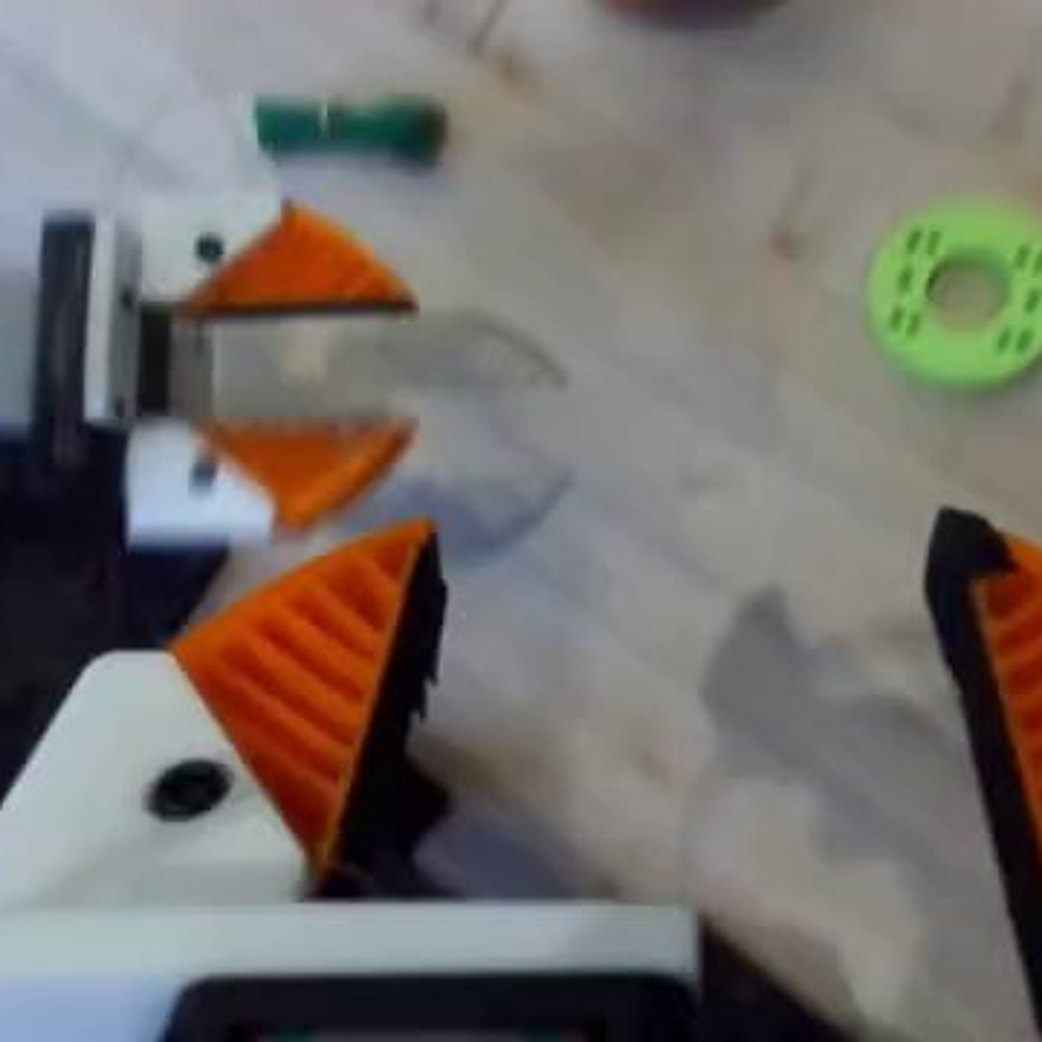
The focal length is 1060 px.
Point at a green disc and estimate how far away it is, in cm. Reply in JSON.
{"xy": [976, 233], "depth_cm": 48.0}
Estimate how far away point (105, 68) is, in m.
0.591
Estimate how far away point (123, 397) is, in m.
0.360
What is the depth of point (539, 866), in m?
0.518
